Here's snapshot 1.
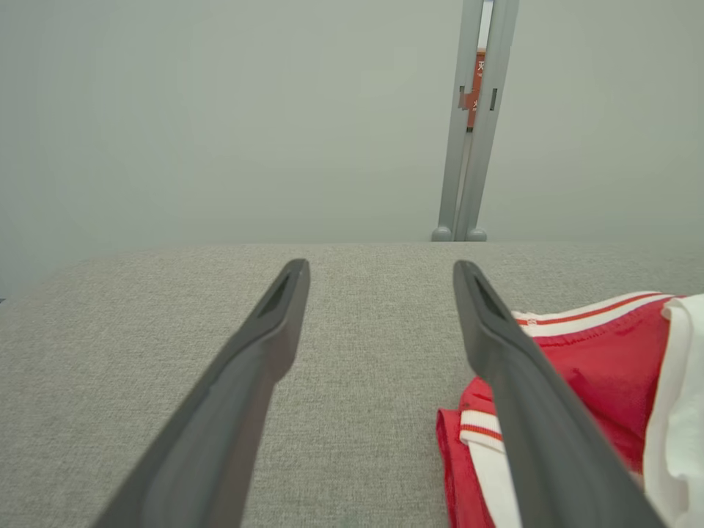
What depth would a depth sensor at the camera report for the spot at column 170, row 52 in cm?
55.2 cm
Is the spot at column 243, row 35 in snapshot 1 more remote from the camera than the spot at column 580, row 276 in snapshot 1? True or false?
True
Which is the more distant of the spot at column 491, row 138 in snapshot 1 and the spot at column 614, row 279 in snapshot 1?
The spot at column 491, row 138 in snapshot 1
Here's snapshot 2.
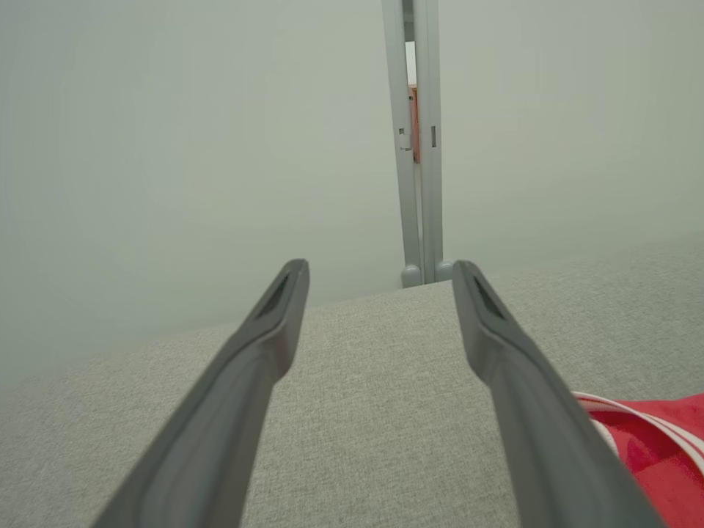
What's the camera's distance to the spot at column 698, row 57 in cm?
57.4 cm
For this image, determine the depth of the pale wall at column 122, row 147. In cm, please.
55.8 cm
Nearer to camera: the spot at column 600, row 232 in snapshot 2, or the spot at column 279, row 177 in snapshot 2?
The spot at column 279, row 177 in snapshot 2
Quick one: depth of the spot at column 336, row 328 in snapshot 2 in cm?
34.3 cm
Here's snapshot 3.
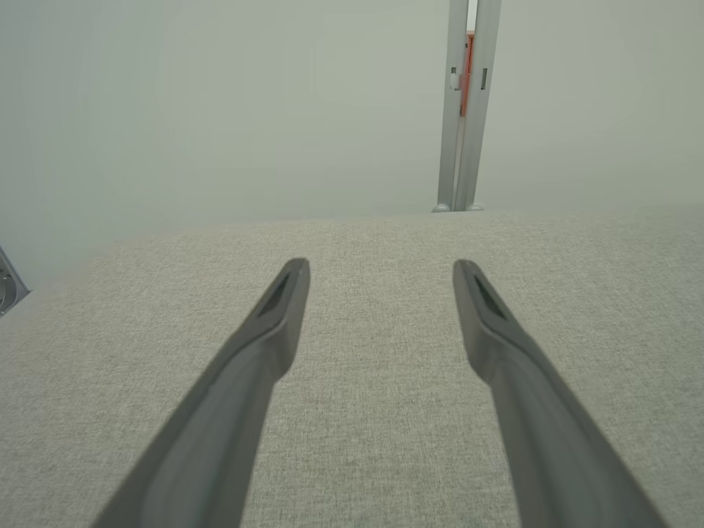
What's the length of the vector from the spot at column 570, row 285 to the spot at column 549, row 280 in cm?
1.6 cm
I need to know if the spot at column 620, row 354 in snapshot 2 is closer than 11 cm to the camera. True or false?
False
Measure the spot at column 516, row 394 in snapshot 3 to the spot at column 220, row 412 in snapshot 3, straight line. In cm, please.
5.4 cm
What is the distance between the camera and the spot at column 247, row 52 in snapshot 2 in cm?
52.3 cm
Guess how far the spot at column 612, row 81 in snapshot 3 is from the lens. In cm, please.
59.0 cm
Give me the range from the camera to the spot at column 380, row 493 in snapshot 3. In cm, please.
17.6 cm
